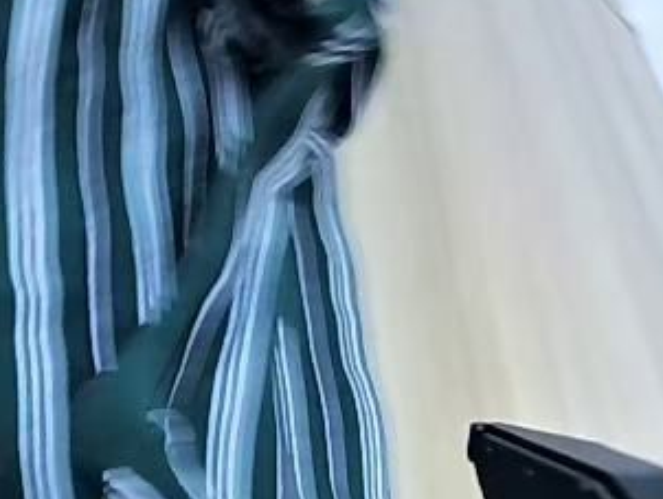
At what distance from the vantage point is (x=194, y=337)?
0.178m

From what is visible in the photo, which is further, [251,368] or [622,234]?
[622,234]

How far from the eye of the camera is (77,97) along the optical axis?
0.202 m

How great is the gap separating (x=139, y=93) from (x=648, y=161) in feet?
1.708

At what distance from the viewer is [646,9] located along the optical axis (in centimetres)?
77.6

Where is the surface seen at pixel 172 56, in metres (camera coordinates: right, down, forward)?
(-0.053, -0.063, 0.232)

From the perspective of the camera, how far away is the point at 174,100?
0.224 meters

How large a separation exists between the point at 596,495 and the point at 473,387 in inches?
8.80

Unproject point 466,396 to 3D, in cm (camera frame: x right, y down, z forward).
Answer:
(5.6, 6.2, 27.9)

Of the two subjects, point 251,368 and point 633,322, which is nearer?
point 251,368

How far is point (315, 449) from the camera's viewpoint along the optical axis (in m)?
0.201

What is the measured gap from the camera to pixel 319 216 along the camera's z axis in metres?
0.257

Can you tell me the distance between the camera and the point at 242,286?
197 millimetres

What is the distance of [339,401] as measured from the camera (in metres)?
0.220

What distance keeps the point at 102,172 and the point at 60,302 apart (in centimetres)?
4.6

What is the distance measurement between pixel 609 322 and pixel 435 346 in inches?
7.21

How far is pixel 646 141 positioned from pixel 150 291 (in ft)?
1.870

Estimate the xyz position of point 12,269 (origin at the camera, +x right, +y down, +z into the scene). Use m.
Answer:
(-0.079, 0.004, 0.160)

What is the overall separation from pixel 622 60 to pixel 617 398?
433mm

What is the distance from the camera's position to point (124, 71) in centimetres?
21.7
